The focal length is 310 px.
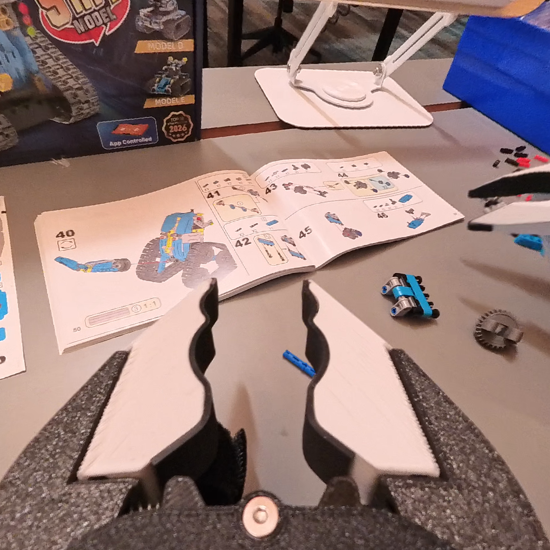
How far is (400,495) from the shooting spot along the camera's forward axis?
0.178 feet

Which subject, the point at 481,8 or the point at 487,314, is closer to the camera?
the point at 487,314

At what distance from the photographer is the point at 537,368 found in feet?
0.741

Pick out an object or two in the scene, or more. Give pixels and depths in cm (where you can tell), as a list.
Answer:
- small blue pin (298, 362)
- open instruction booklet (215, 231): 25.5 cm
- toy kit box (45, 40): 23.8 cm
- grey gear (498, 330): 22.6 cm
- grey table (484, 400): 20.3 cm
- white stand (345, 97): 45.8 cm

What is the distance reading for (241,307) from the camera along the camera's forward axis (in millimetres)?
223

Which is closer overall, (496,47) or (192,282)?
(192,282)

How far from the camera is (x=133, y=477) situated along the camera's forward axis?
2.19 inches

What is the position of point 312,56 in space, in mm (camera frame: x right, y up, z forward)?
(247, 1493, 2442)

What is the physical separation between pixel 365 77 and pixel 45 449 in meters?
0.602

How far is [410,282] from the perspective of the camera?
9.66 inches

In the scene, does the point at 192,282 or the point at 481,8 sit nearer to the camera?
the point at 192,282

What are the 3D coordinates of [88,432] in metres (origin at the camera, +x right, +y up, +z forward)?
(-0.041, -0.035, 0.063)

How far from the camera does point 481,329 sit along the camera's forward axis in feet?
0.749

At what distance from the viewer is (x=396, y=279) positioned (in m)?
0.244

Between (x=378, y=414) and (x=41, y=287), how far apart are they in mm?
231

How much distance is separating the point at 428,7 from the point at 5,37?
36.6 cm

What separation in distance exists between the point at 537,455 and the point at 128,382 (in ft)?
0.785

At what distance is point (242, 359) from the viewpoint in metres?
0.197
